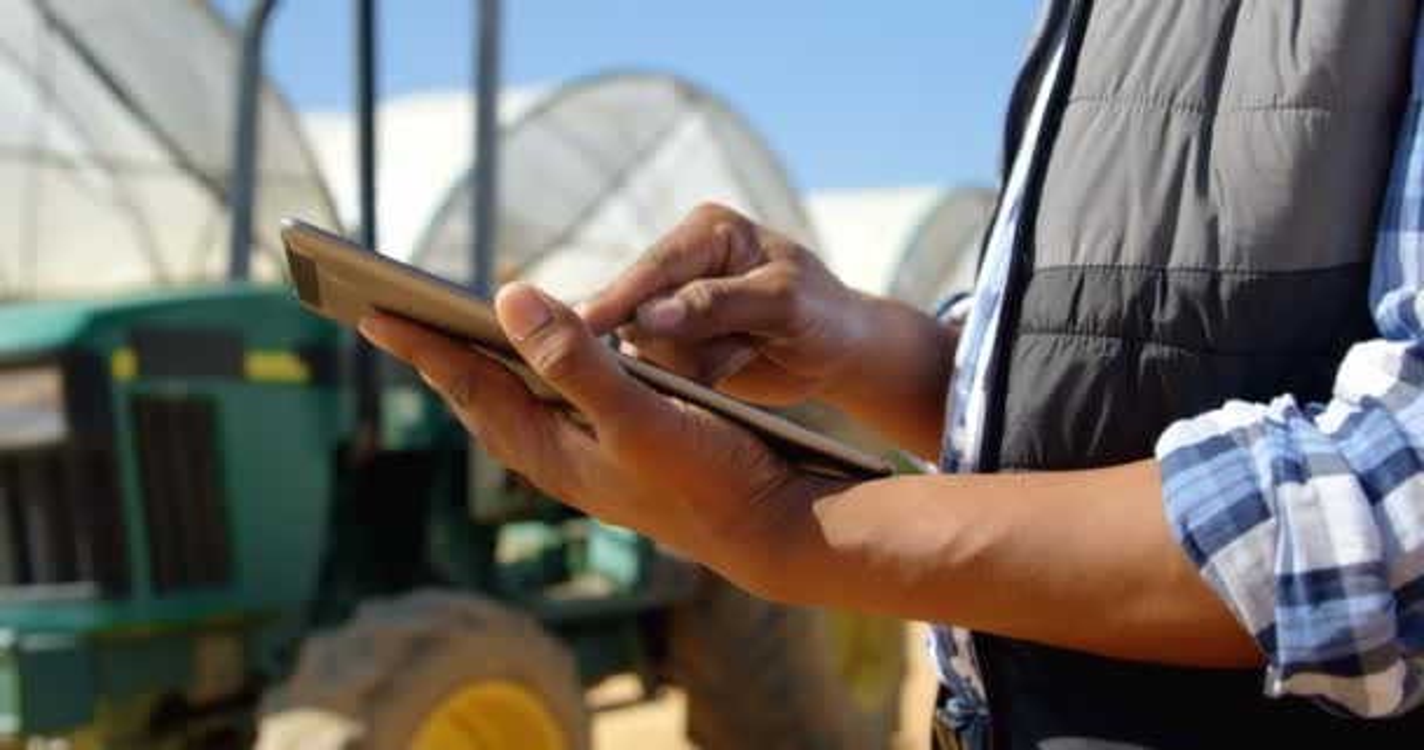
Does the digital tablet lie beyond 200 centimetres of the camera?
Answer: nope
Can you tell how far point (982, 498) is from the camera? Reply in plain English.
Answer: Close to 87.5 centimetres.
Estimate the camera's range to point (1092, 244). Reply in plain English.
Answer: Around 92.0 centimetres.
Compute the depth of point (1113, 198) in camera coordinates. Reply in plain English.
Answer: Depth: 91.8 centimetres.
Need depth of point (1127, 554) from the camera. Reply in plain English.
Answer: Roughly 84.7 centimetres.
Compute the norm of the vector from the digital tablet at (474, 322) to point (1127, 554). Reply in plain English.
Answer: I'd say 24.3 centimetres.
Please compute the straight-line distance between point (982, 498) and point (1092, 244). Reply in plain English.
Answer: ~10.9 centimetres
